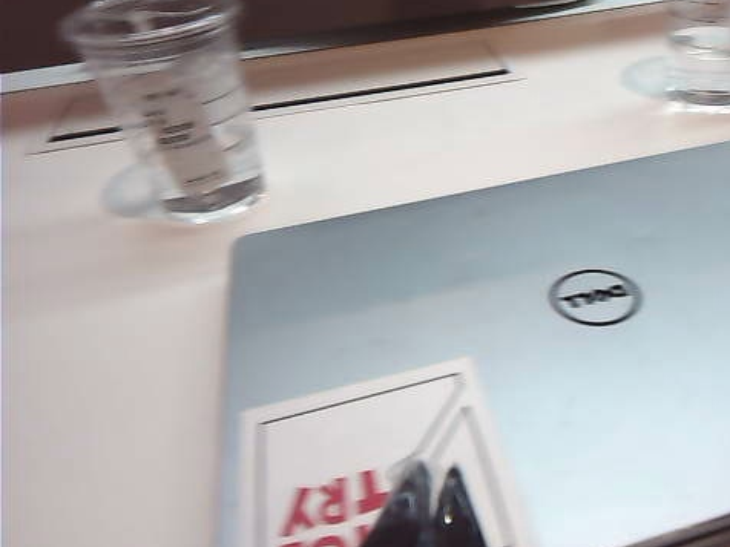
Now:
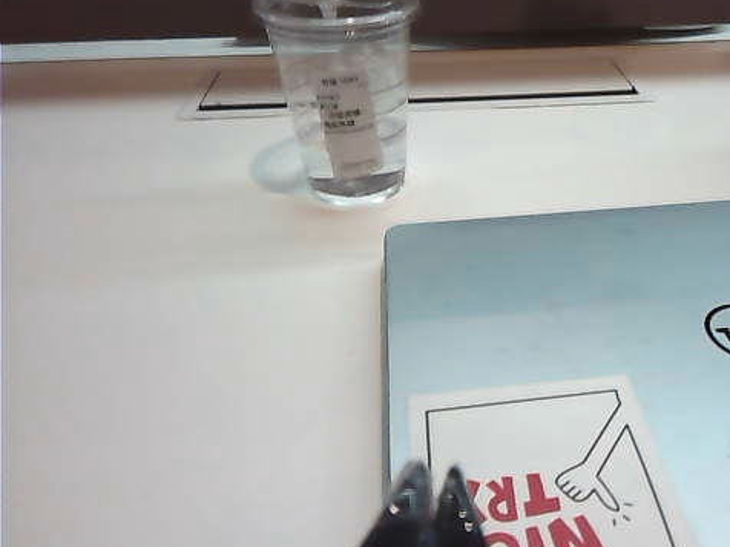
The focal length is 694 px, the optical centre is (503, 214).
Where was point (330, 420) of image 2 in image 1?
[169, 448]
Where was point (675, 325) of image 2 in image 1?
[519, 300]
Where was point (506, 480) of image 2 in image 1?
[339, 481]
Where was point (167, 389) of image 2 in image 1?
out of view
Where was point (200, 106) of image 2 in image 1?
[51, 137]
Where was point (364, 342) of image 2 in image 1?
[210, 361]
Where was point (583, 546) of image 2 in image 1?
hidden
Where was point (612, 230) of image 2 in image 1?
[467, 213]
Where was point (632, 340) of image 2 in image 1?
[478, 321]
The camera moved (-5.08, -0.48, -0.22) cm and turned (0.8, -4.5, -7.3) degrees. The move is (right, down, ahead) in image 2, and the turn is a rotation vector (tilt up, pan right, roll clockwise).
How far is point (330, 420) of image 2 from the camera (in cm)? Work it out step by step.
Same point in image 1: (169, 448)
Lens distortion: small
With the camera's turn undone = (169, 448) rotated by (-0.8, 4.5, 7.3) degrees = (206, 411)
Shift in x = 206 - 330 = -124 px
Pixels from centre = 206 - 503 = -297 px
Depth = (focal length * move right - pixels from centre * move ahead) / shift = (694 * (-5.08) - (-297) * (-0.22)) / (-124) = (-3525.52 - 65.34) / (-124) = -3590.86 / (-124) = 29.0 cm
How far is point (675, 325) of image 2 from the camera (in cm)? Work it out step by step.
Same point in image 1: (519, 300)
Lens distortion: small
With the camera's turn undone = (519, 300) rotated by (-0.8, 4.5, 7.3) degrees = (562, 315)
Shift in x = 562 - 675 = -113 px
Pixels from centre = 562 - 503 = 59 px
Depth = (focal length * move right - pixels from centre * move ahead) / shift = (694 * (-5.08) - 59 * (-0.22)) / (-113) = (-3525.52 - (-12.98)) / (-113) = -3512.54 / (-113) = 31.1 cm
